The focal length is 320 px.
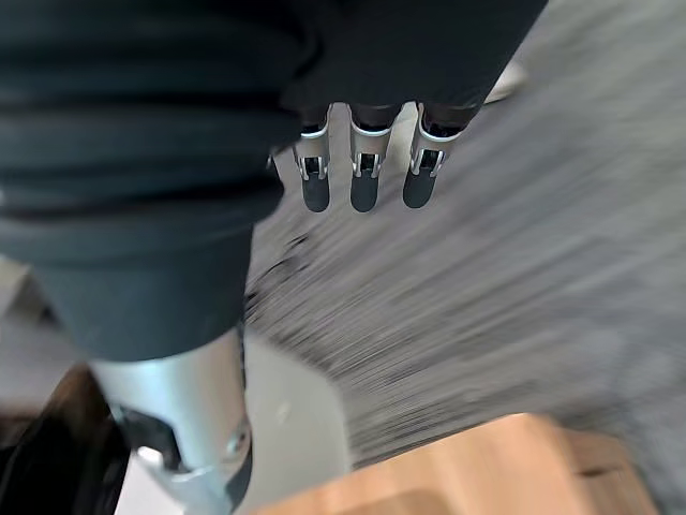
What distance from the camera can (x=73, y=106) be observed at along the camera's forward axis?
0.139ft

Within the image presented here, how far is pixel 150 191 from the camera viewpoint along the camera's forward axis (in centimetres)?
5.3

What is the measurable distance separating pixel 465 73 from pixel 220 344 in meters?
0.089

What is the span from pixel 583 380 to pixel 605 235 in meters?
0.266

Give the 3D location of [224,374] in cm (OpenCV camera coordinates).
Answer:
(-3.0, 2.9, 9.0)

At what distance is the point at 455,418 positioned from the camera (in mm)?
705

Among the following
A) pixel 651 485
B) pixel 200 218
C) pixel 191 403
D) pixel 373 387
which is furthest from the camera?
pixel 373 387

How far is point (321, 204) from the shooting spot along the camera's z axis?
7.36 inches

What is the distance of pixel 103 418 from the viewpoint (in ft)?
0.370

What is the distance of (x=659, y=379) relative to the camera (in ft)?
1.654

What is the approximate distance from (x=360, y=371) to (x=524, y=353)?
42.2 centimetres

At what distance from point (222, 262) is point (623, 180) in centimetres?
77.9

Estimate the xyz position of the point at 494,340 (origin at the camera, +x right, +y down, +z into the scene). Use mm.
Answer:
(339, 149, 686)

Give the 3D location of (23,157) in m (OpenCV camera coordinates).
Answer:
(-0.043, -0.016, 0.044)

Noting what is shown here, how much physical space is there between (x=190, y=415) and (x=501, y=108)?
0.941 meters

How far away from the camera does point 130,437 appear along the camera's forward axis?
0.083 metres

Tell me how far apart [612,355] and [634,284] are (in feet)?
0.418

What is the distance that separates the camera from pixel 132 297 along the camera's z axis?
0.061 m

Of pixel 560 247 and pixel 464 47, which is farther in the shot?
pixel 560 247

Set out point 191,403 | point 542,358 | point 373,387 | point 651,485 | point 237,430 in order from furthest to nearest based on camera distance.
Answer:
point 373,387 > point 542,358 > point 651,485 > point 237,430 > point 191,403

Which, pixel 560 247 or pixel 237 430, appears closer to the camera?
pixel 237 430

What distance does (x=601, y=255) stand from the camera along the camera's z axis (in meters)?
0.590

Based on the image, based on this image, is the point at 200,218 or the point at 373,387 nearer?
the point at 200,218
